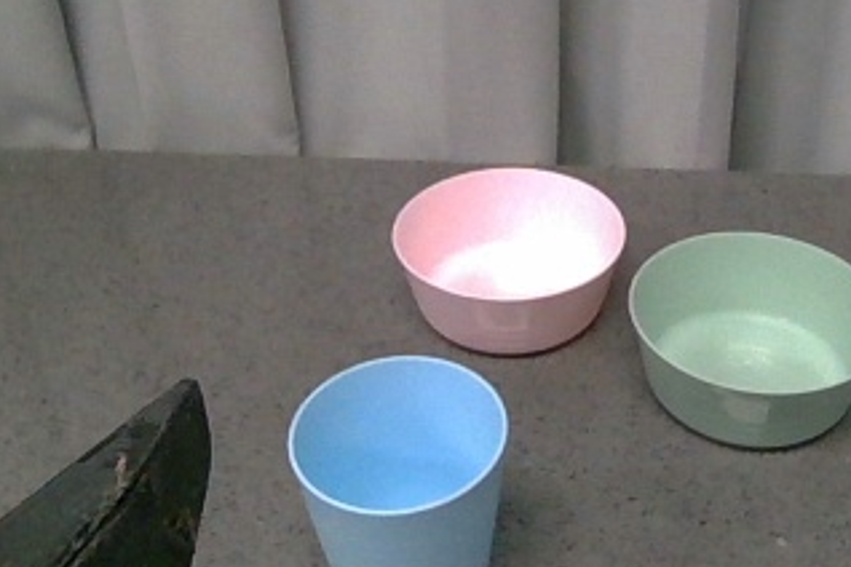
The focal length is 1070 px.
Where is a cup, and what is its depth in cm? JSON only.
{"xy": [394, 445], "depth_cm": 41.8}
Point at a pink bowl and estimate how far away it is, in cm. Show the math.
Pixel: (509, 250)
Endpoints: (400, 260), (616, 260)
Apparent span = 616 - 400 = 216 px
Real span ≈ 11.3 cm
Distance from the camera = focal length · real span / apparent span = 1070 · 11.3 / 216 = 56.0 cm
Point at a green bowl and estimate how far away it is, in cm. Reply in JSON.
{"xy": [764, 330], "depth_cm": 54.5}
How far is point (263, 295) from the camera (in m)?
0.581
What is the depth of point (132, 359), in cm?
53.5
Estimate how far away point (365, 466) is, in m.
0.412
